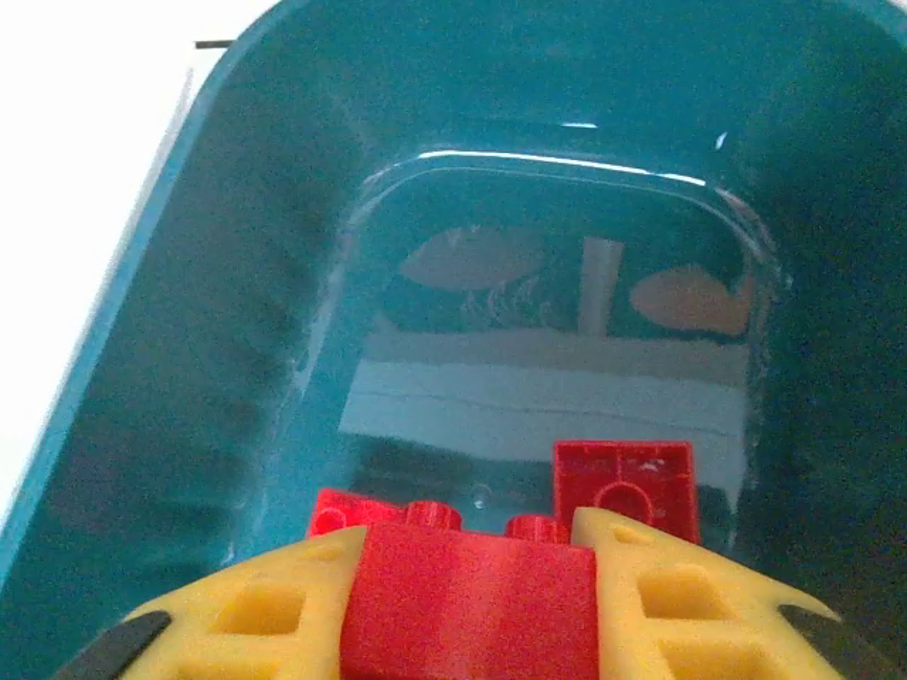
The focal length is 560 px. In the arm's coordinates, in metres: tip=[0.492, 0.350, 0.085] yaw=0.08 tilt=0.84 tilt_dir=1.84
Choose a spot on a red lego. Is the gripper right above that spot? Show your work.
Red lego: pixel (468, 611)
Where the gripper would land: (465, 552)
Error right in the image ≈ 0.006 m
Error up in the image ≈ -0.006 m
Image right, in the arm's axes = (cos(yaw), sin(yaw)) = (cos(0.08), sin(0.08)) = (0.997, 0.080)
Image up, in the arm's axes = (-sin(yaw), cos(yaw)) = (-0.080, 0.997)
Move = error right × image right + error up × image up = 0.006 × (0.997, 0.080) + (-0.006) × (-0.080, 0.997) = (0.006, -0.006) m
New position = tip + move = (0.492, 0.350) + (0.006, -0.006) = (0.498, 0.344) m
Distance to move = √(0.006² + (-0.006)²) = 0.008 m
Lined up (within 0.02 m)? 0.008 < 0.02, so yes
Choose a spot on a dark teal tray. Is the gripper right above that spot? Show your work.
Dark teal tray: pixel (214, 284)
Where the gripper would land: (465, 552)
Error right in the image ≈ -0.069 m
Error up in the image ≈ 0.067 m
Image right, in the arm's axes = (cos(yaw), sin(yaw)) = (cos(0.08), sin(0.08)) = (0.997, 0.080)
Image up, in the arm's axes = (-sin(yaw), cos(yaw)) = (-0.080, 0.997)
Move = error right × image right + error up × image up = -0.069 × (0.997, 0.080) + 0.067 × (-0.080, 0.997) = (-0.074, 0.061) m
New position = tip + move = (0.492, 0.350) + (-0.074, 0.061) = (0.418, 0.411) m
Distance to move = √((-0.074)² + 0.061²) = 0.096 m
Lined up (within 0.02 m)? 0.096 ≥ 0.02, so no
